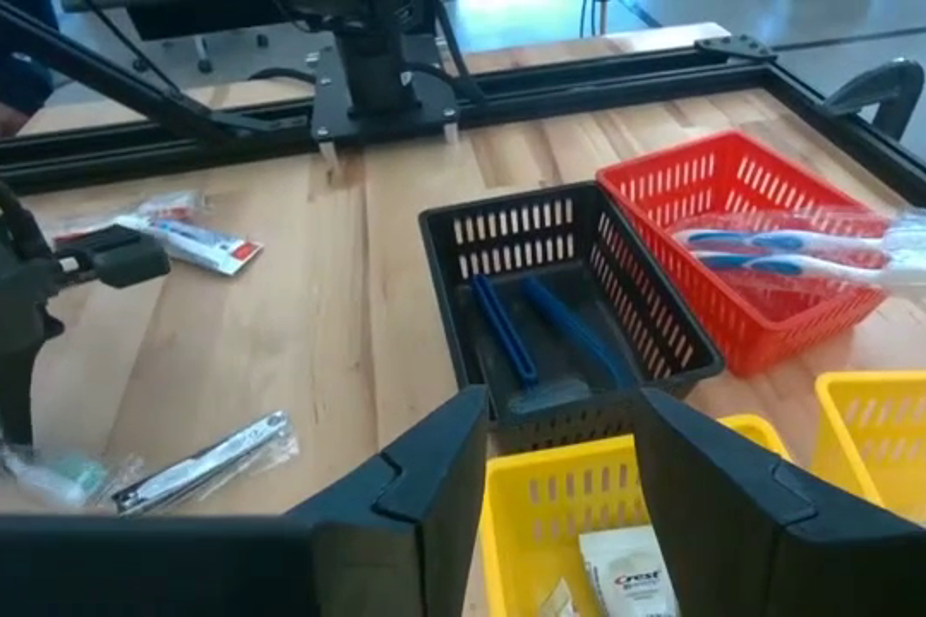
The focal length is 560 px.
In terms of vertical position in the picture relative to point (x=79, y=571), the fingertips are further up.
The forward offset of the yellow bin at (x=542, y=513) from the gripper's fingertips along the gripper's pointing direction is 3.2 in.
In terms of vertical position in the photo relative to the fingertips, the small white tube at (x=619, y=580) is further down.
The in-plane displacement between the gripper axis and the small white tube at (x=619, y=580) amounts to 1.1 in to the right and 4.4 in down.
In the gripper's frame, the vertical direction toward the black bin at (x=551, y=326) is down.
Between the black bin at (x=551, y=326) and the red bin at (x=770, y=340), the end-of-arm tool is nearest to the red bin.
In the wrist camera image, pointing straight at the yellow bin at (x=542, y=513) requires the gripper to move down.
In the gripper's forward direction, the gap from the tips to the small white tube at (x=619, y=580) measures 2.5 in.
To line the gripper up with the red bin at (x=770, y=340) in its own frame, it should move 4.1 in to the right and 1.8 in down.
